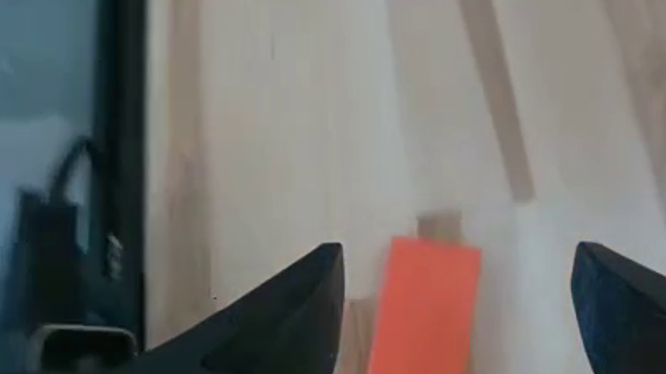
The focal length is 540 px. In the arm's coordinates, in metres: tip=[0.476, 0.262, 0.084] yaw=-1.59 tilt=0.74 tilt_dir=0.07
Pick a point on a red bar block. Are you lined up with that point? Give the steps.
Red bar block: pixel (420, 339)
Going straight down, the gripper lands at: (458, 310)
Gap right in the picture ≈ -0.012 m
Gap up in the picture ≈ -0.008 m
Picture right, in the arm's axes = (cos(yaw), sin(yaw)) = (cos(-1.59), sin(-1.59)) = (-0.019, -1.000)
Picture up, in the arm's axes = (-sin(yaw), cos(yaw)) = (1.000, -0.019)
Move = gap right * picture right + gap up * picture up = -0.012 * (-0.019, -1.000) + (-0.008) * (1.000, -0.019) = (-0.008, 0.012) m
New position = tip + move = (0.476, 0.262) + (-0.008, 0.012) = (0.468, 0.274) m
Length of the move = sqrt((-0.008)^2 + 0.012^2) = 0.014 m
Lined up (within 0.02 m)? 0.014 < 0.02, so yes
